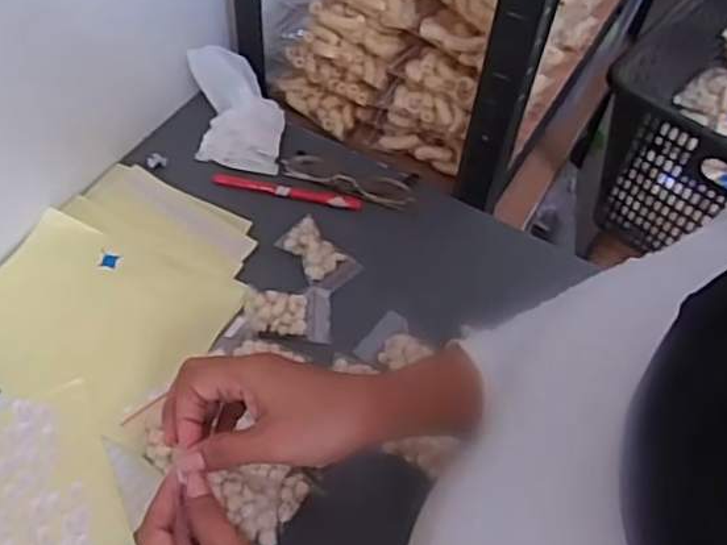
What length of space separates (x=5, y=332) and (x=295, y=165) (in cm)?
30.2

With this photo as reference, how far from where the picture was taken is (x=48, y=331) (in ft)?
1.98

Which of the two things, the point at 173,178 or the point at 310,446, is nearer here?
the point at 310,446

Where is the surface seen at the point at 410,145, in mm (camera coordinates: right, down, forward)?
(48, -131, 763)

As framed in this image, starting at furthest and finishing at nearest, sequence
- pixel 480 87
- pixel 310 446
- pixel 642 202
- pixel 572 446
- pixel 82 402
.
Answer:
pixel 642 202, pixel 480 87, pixel 82 402, pixel 310 446, pixel 572 446

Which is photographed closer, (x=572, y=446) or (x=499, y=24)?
(x=572, y=446)

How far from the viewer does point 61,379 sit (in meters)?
0.58

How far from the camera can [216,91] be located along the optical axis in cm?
74.5

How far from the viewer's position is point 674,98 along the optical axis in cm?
125.0

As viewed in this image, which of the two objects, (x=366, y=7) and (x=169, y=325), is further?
(x=366, y=7)

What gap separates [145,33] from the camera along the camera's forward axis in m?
0.71

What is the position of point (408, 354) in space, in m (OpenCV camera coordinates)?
(0.036, 0.065, 0.595)

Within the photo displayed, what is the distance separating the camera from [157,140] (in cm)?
74.1

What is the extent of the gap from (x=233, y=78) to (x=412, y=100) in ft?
0.59

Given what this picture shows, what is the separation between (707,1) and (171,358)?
108.1cm

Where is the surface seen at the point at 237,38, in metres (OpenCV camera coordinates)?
(-0.129, -0.240, 0.746)

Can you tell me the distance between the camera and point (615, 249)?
3.957 feet

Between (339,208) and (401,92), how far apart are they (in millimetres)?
132

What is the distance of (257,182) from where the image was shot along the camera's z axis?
71.2 centimetres

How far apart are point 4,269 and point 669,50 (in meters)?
1.11

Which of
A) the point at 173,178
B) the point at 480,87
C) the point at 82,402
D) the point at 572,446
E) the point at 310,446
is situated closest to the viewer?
the point at 572,446

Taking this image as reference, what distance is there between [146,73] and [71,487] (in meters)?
0.41

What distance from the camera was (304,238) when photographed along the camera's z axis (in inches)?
25.83
